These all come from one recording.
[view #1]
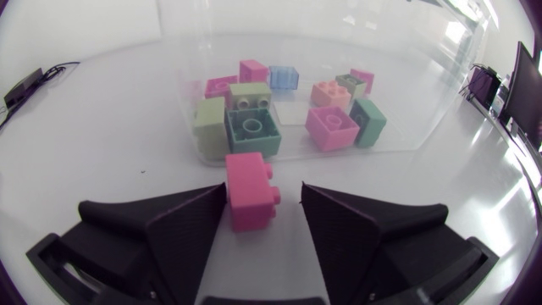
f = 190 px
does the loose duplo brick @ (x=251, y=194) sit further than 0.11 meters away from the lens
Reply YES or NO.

NO

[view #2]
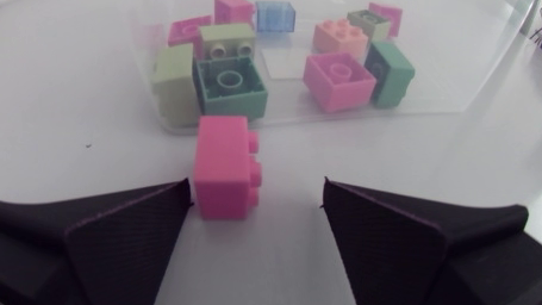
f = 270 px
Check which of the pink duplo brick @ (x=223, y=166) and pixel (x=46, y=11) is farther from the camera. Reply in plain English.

That would be pixel (x=46, y=11).

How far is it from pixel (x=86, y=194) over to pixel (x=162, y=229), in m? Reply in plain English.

Close to 0.062 meters.

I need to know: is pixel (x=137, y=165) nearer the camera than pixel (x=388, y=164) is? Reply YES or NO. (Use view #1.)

YES

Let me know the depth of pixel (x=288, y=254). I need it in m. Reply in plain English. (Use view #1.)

Its depth is about 0.091 meters.

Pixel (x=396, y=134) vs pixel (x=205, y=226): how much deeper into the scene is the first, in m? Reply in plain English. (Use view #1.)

The gap is 0.070 meters.

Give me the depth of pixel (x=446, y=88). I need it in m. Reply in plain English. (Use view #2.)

Estimated at 0.154 meters.

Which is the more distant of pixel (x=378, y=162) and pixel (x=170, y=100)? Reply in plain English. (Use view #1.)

Pixel (x=170, y=100) lies farther out.

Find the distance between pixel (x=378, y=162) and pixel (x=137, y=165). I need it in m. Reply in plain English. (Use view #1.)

I get 0.203 meters.

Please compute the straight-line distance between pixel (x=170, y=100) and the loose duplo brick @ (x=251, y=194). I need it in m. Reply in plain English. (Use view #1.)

That's roughly 0.168 meters.

